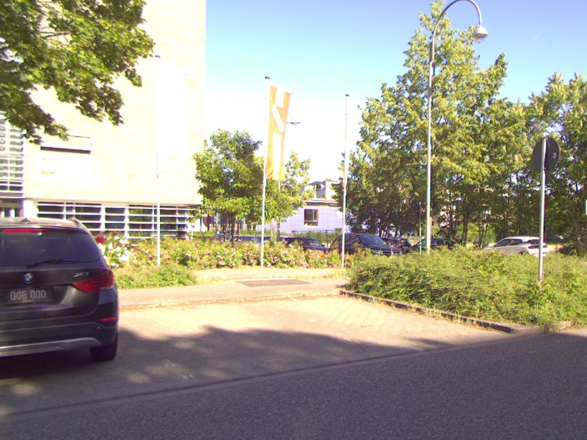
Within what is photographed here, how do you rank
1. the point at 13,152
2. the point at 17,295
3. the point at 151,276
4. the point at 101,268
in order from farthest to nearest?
the point at 13,152 > the point at 151,276 > the point at 101,268 > the point at 17,295

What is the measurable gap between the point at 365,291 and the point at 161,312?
13.4 feet

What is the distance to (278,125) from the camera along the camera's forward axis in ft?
57.1

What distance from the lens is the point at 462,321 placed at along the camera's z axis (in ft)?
26.1

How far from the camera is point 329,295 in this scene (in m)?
10.5

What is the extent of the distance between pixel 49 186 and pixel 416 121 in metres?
14.8

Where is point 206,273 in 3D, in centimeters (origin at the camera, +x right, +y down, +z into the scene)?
(-211, 128, 1258)

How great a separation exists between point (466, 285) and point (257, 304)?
3.70 m

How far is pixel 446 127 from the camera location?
718 inches

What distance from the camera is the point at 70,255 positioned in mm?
4987

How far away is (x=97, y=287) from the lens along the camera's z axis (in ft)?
16.7

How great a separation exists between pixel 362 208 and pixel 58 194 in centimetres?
2826

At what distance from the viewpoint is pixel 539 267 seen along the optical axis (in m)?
9.75

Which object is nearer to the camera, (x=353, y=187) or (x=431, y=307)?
(x=431, y=307)

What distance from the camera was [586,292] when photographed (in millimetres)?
8668

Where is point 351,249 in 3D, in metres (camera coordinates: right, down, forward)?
(2.12, 1.05, 18.51)

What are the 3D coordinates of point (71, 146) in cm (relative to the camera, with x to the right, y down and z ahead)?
(-912, -292, 2143)

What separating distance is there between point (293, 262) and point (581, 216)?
21789 millimetres

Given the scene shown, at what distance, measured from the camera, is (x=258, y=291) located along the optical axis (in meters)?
10.3

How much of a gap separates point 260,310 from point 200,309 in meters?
1.04

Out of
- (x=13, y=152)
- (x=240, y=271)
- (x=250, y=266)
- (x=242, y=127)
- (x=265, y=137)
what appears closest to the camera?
(x=240, y=271)

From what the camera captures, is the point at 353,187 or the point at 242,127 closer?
the point at 242,127

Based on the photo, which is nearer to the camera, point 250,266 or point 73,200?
point 250,266
